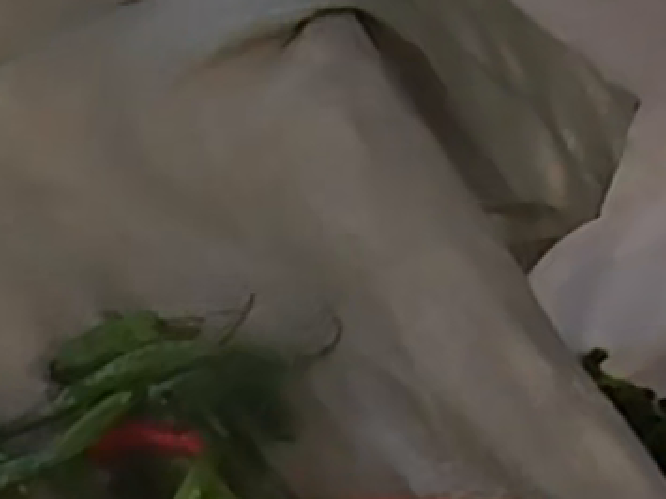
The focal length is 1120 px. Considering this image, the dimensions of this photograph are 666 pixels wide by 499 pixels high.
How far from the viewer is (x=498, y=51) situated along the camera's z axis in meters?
0.676

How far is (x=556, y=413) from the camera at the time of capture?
1.516ft

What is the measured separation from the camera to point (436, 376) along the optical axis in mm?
482

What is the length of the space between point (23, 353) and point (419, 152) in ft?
0.704

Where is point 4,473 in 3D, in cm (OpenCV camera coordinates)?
(-13.5, 9.2, 44.8)

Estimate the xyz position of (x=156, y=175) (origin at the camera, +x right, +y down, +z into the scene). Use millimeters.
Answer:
(-90, -38, 562)

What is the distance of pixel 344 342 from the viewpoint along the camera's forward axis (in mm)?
510

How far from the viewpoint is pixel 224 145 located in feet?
1.793

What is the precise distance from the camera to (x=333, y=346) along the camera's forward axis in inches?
20.29

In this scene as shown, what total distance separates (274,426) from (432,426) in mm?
75

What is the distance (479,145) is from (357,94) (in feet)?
0.461

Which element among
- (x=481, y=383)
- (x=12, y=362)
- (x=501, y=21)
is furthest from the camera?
(x=501, y=21)

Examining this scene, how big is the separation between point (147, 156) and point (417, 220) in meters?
0.151

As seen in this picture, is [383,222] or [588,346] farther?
[588,346]

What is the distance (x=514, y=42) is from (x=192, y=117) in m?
0.233

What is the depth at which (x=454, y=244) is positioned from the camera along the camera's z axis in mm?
498

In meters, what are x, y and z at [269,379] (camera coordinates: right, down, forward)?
(-0.029, 0.059, 0.508)

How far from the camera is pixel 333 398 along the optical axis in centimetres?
51.1

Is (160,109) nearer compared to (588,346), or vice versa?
(160,109)

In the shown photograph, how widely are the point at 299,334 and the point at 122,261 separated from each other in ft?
0.357

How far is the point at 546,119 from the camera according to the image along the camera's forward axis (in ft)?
2.267

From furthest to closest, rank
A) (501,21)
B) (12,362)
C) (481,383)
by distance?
(501,21)
(12,362)
(481,383)
